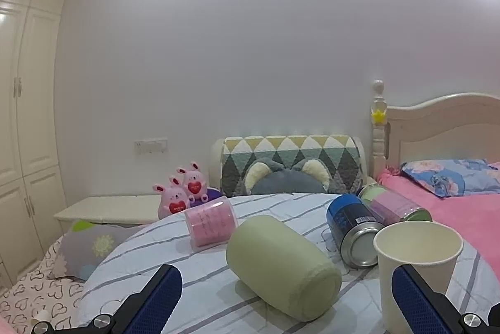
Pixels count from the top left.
> The white paper cup stays put; to reach it, must the pink-and-green can at [398, 206] move farther from the camera or closer to it?
Options: closer | farther
closer
> The direction from the pink-and-green can at [398, 206] to the pale green cylinder in the image: down or up?
Options: up | down
down
> Is the pink container at [210, 221] too wide to fit in the gripper, which opens to 10 cm?
Options: No | Yes
No
> If the robot picked up the white paper cup and set it down at the pink container at [210, 221], would the object move farther from the camera or closer to the camera?
Options: closer | farther
farther
> To place the pink-and-green can at [398, 206] at the pink container at [210, 221], which direction across the image would it travel, left or right?
Options: right | left
left
> To get the pink container at [210, 221] over to the pale green cylinder, would it have to move closer to the camera or farther from the camera?
Options: closer | farther
closer
> Give the horizontal direction the white paper cup has to move in to be centred in the image.
Options: right | left
left
